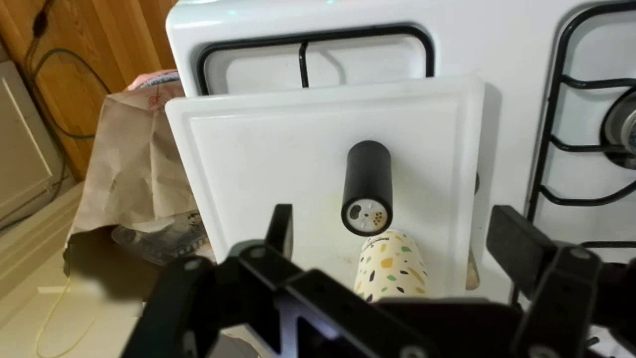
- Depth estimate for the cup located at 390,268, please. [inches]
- 12.5 inches
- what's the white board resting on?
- the white stovetop
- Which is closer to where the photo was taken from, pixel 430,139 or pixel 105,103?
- Pixel 430,139
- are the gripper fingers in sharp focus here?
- No, they look dark and somewhat blurry.
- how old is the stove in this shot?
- Can't tell the stove's age from a photo.
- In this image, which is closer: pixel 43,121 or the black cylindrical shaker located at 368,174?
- The black cylindrical shaker located at 368,174
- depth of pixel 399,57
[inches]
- 13.7 inches
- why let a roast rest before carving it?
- Resting helps the meat hold on to more of its juices when it's cut.
